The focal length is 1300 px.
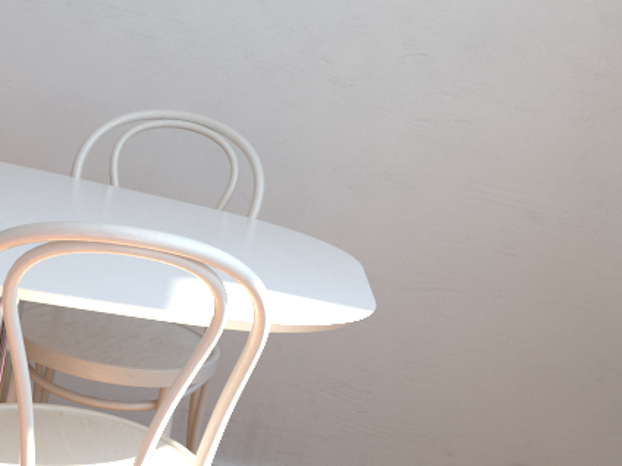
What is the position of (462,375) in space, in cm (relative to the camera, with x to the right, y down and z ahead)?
(36, 34, 316)

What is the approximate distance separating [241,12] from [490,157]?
675 mm

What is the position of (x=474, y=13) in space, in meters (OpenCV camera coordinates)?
(0.38, -0.51, 2.99)

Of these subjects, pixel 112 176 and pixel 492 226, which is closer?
pixel 112 176

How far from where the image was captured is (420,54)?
3.01m

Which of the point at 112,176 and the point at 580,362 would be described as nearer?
the point at 112,176

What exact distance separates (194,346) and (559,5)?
3.94 ft

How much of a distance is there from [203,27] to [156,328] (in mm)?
784

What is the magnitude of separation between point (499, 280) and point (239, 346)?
638mm

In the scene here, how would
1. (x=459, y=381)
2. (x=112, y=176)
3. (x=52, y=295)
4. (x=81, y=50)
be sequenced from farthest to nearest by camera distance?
1. (x=459, y=381)
2. (x=81, y=50)
3. (x=112, y=176)
4. (x=52, y=295)

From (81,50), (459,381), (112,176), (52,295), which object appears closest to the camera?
(52,295)

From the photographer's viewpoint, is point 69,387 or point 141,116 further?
point 69,387

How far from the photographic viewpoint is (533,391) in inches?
125

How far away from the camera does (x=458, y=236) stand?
3094 mm

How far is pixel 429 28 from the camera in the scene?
9.83 feet

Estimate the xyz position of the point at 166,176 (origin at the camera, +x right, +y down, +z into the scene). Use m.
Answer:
(-0.34, -0.13, 3.04)

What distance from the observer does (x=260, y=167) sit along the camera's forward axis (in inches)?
103

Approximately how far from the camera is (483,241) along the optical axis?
10.2 feet

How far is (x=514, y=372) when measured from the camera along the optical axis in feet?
10.4

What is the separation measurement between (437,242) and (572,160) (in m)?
0.37

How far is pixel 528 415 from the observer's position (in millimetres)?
3190

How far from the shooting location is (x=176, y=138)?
302 cm

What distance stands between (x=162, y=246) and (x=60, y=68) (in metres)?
1.61
